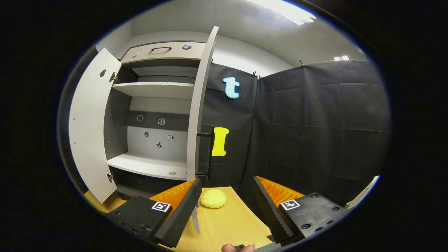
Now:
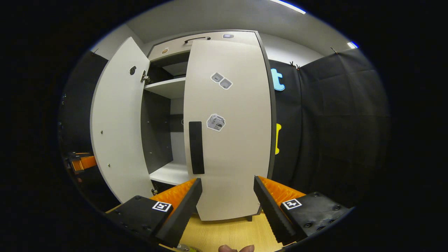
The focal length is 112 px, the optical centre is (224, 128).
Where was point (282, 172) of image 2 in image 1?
[229, 173]
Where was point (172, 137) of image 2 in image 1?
[128, 130]
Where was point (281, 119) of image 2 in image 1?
[228, 124]
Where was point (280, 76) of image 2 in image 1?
[237, 85]
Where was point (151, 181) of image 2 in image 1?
[108, 166]
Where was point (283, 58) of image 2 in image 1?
[248, 68]
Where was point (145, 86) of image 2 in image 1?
[113, 85]
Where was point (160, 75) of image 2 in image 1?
[128, 75]
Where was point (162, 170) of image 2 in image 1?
[119, 159]
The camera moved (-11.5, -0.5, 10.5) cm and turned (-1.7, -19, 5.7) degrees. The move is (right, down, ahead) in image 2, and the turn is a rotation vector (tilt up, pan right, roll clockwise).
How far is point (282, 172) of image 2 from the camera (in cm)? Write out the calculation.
Match in image 1: (229, 173)
Lens distortion: too large to triangulate
Depth by eye ≈ 97.6 cm
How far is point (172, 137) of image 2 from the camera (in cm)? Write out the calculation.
Match in image 1: (128, 130)
Lens distortion: too large to triangulate
Depth by eye ≈ 65.6 cm
